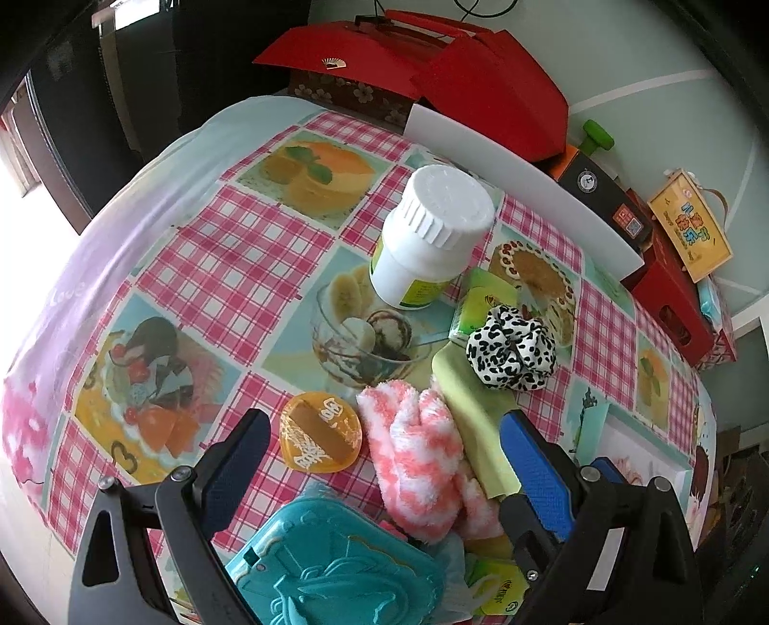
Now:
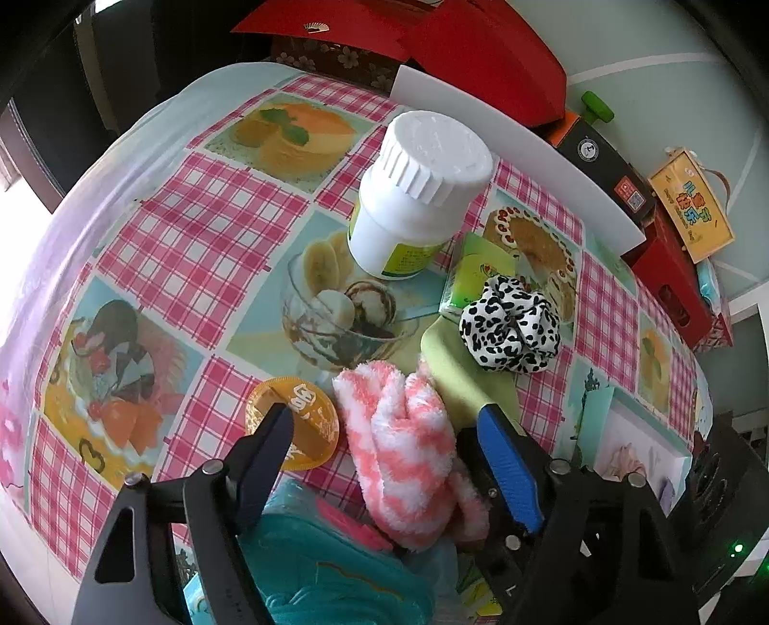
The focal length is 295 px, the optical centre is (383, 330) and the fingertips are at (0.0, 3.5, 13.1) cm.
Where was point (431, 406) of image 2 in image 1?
[440, 415]
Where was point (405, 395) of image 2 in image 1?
[419, 408]
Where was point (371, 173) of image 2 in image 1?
[393, 219]
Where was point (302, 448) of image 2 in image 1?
[329, 453]
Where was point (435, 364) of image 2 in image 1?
[445, 382]
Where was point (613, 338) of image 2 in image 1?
[611, 359]
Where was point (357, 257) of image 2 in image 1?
[378, 290]
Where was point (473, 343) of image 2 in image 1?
[478, 364]
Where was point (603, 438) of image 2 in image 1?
[599, 452]
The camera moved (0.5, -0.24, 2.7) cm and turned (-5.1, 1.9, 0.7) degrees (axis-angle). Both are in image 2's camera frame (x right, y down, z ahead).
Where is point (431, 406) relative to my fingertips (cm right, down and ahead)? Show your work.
In image 1: (440, 415)
Lens distortion: too large to triangulate
Depth by eye ≈ 12.1 cm
Right of the camera ≈ 2.1 cm
Down from the camera ≈ 3.2 cm
Offset = (right, down, depth) - fingertips = (2.1, 3.2, 12.1) - (0.0, 3.5, 13.1) = (2.1, -0.3, -1.0) cm
Would closing now pinch that exact spot? maybe
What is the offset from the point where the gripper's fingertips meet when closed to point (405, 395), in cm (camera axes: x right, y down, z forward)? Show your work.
In image 1: (419, 408)
Lens distortion: small
Corrected for the turn = (419, 408) rotated by (5.1, -1.9, -0.7) degrees = (409, 380)
Shift in y = 380 - 395 = -15 px
Pixels from centre = 380 - 330 = 50 px
Depth = (focal length × move down - pixels from centre × move ahead) / shift = (295 × (-0.24) - 50 × 2.7) / (-15) = (-70.8 - 135) / (-15) = -205.8 / (-15) = 13.7 cm
Right of the camera = (x - centre x) × depth / focal length = (405 - 383) × 13.7 / 295 = 1.0 cm
Down from the camera = (y - centre y) × depth / focal length = (395 - 330) × 13.7 / 295 = 3.0 cm
Offset = (right, down, depth) - fingertips = (1.0, 3.0, 13.7) - (0.0, 3.5, 13.1) = (1.0, -0.5, 0.6) cm
Would closing now pinch that exact spot? maybe
